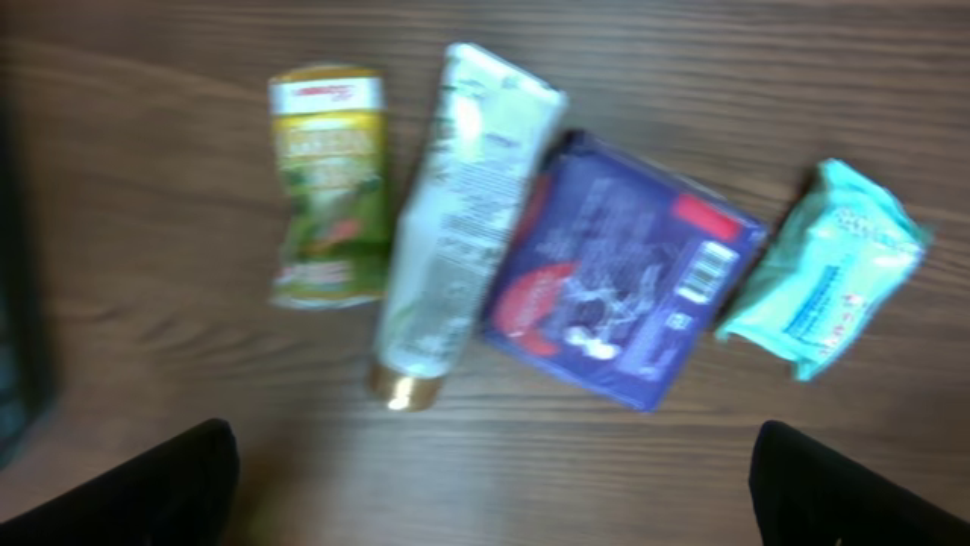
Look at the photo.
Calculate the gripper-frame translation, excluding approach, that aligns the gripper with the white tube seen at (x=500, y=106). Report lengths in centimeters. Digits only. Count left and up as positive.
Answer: (-0.8, 3.6)
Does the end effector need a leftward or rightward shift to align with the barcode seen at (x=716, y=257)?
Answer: right
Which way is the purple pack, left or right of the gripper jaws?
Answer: right
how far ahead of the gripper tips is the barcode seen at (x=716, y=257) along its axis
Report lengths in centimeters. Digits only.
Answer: 17.1
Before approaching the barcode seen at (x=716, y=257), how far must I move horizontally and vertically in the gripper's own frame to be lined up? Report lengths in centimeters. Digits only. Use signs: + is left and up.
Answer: (-12.4, -3.6)
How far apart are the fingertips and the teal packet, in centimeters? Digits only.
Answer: 29.7
